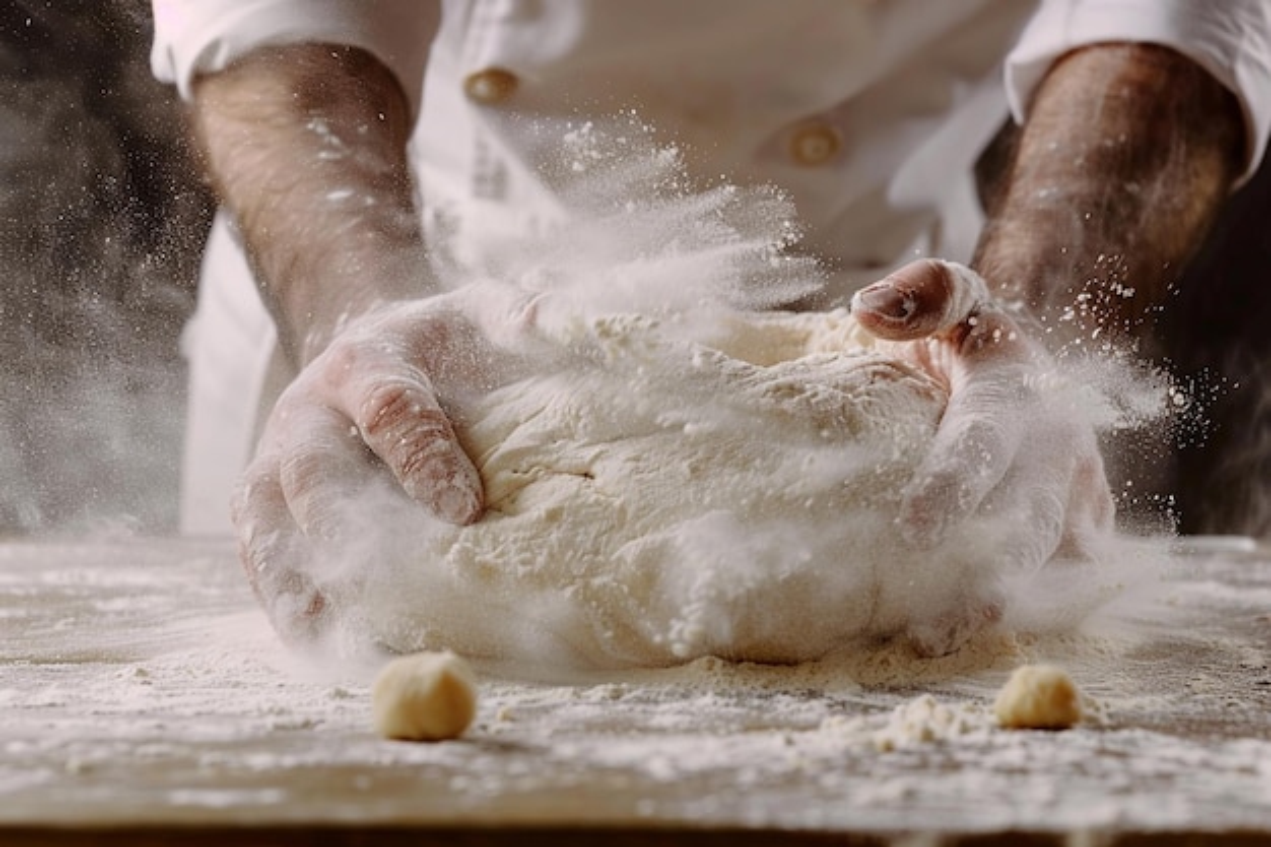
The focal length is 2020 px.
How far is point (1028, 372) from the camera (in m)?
0.786
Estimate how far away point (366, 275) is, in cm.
90.9
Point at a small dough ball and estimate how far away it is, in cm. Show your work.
Position in the image: (425, 697)
Endpoints: (372, 709), (476, 685)
Apparent size = √((476 − 372)² + (709 − 685)²) = 107 px
Real size ≈ 3.4 cm
Depth = focal length × real size ÷ apparent size = 2020 × 3.4 ÷ 107 = 64.2 cm
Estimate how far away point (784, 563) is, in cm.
72.9
